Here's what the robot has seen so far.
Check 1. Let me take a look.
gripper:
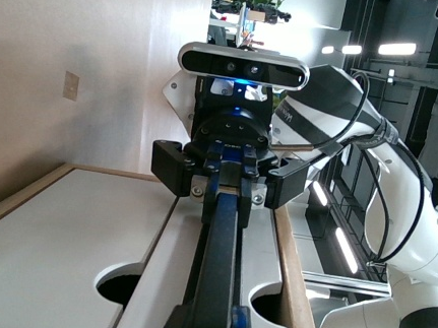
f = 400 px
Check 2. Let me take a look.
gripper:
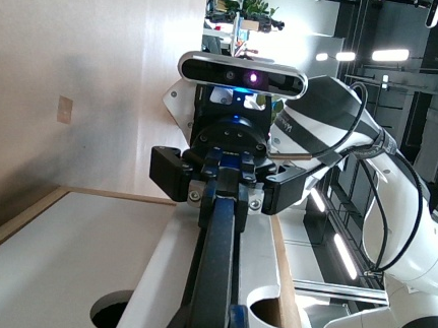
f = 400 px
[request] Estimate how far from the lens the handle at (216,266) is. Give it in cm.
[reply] 16.6
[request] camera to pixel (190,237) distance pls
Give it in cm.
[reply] 27.2
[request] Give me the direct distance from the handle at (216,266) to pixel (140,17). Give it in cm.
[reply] 49.8
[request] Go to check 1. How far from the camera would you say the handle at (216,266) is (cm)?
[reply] 16.6
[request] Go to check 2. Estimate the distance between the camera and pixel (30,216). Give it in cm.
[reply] 30.4
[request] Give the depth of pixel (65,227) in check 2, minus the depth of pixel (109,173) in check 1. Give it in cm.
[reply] -7.2
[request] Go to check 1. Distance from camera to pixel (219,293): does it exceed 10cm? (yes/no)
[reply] Yes
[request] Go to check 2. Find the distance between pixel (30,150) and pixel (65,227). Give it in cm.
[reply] 6.9
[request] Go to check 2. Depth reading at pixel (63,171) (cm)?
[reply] 38.3
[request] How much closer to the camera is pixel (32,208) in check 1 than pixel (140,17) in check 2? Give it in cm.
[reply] 30.1
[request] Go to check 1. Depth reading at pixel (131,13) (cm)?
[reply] 51.4
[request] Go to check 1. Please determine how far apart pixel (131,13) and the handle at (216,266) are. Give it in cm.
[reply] 43.5
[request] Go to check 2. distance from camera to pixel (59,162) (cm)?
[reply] 37.1
